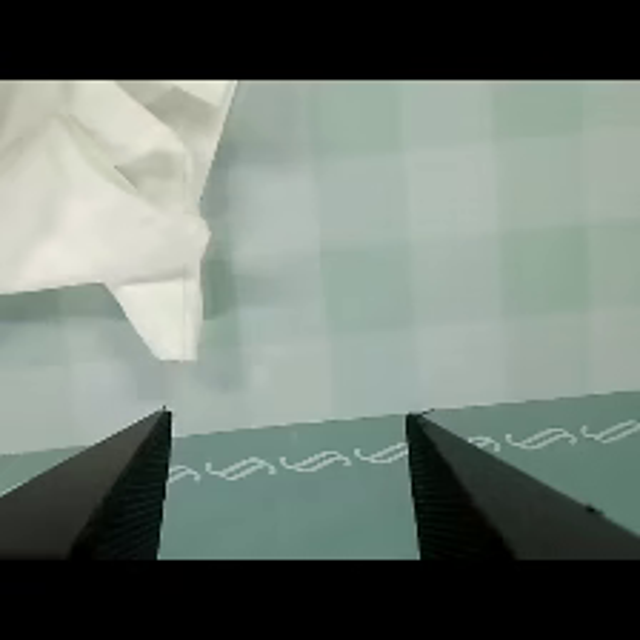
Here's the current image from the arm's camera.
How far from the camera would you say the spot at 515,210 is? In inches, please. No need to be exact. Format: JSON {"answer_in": 12}
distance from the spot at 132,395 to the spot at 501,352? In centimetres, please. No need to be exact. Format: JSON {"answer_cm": 17}
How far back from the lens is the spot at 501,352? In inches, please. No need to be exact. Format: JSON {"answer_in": 12}
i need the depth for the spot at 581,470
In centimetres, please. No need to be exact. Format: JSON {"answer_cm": 32}
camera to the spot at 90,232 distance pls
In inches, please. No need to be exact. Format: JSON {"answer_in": 9}
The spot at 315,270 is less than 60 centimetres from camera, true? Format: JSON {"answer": true}
